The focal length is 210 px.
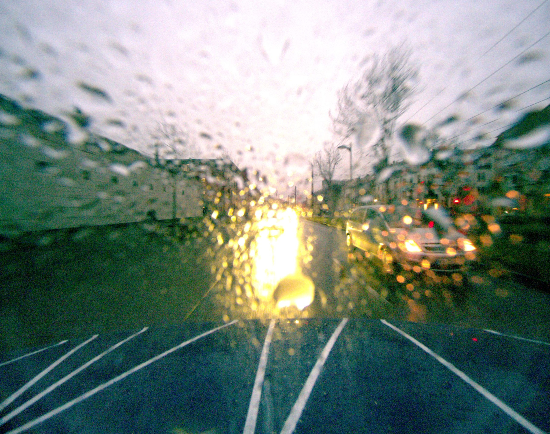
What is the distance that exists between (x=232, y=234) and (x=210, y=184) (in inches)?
1671

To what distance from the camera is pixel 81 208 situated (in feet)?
43.5

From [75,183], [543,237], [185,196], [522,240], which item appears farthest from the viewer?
[185,196]

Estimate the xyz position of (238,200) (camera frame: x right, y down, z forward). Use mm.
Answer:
(-11513, -5470, 68354)

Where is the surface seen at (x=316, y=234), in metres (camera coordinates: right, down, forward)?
(2.67, 1.11, 13.61)

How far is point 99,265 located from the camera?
6.14m

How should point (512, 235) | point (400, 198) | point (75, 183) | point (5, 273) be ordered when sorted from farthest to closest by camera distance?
1. point (400, 198)
2. point (75, 183)
3. point (512, 235)
4. point (5, 273)

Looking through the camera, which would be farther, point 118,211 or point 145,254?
point 118,211

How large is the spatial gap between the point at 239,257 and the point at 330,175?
18.8 meters

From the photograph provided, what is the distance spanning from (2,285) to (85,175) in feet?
39.5

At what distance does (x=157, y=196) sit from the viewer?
2154 centimetres

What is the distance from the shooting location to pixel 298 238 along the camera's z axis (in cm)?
1199

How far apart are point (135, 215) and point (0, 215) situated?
898 centimetres

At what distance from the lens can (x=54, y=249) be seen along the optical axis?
8.09 meters

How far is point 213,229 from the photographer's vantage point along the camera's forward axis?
1687 centimetres

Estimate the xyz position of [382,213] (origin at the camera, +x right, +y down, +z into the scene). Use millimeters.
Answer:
(3214, -122, 6388)

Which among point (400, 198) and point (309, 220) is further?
point (400, 198)

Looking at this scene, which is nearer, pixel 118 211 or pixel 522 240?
pixel 522 240

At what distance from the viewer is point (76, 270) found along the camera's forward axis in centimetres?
565

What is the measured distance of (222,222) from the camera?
22885 millimetres

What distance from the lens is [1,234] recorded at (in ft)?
30.8

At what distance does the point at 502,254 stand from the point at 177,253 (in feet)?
34.2

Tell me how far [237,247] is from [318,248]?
352 centimetres
